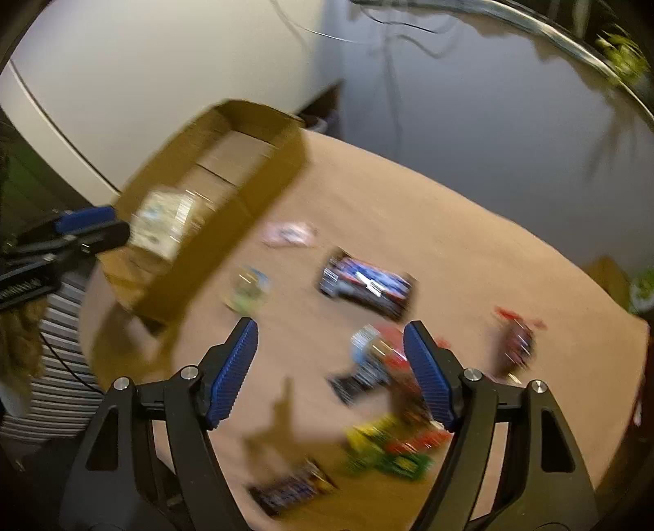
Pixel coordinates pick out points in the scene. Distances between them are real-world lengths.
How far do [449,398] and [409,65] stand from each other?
657 millimetres

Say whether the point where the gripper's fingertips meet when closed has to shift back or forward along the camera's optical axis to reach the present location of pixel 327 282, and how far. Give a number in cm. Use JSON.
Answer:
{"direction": "forward", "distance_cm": 9.0}

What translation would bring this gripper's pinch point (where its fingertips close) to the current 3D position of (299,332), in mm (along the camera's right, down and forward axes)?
(-26, 28, 83)

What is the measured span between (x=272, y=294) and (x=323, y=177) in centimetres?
13.9

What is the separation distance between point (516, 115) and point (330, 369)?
0.615m

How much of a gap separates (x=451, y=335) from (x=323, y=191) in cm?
19.2

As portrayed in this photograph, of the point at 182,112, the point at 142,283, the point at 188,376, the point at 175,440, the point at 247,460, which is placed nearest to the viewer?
the point at 175,440

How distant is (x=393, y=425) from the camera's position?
6.55 inches

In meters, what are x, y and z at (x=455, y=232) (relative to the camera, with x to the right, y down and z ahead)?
(0.128, -0.026, 0.231)

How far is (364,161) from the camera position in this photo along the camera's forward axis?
10.92 inches

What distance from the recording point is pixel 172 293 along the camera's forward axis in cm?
20.4

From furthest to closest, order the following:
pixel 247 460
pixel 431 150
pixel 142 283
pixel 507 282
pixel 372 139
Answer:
pixel 372 139 > pixel 431 150 > pixel 142 283 > pixel 507 282 > pixel 247 460

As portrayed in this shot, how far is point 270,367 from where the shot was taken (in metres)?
0.202

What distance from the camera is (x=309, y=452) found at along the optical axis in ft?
0.553

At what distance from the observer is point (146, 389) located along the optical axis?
0.206 feet

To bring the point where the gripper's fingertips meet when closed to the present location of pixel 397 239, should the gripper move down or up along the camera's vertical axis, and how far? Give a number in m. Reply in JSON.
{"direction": "up", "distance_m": 0.054}

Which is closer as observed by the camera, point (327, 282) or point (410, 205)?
point (327, 282)

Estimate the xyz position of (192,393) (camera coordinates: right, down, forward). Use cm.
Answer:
(-4.4, 4.4, 6.4)

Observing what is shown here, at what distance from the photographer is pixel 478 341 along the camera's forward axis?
7.43 inches

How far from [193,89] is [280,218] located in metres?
0.290

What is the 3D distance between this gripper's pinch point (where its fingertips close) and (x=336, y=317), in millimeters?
86

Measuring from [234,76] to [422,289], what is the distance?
1.497 feet

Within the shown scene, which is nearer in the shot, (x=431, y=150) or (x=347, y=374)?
(x=347, y=374)

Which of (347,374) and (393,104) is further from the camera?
(393,104)

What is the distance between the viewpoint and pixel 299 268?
0.235m

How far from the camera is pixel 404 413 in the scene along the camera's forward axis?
16.3 cm

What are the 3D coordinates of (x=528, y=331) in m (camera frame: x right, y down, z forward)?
(0.167, 0.061, 0.155)
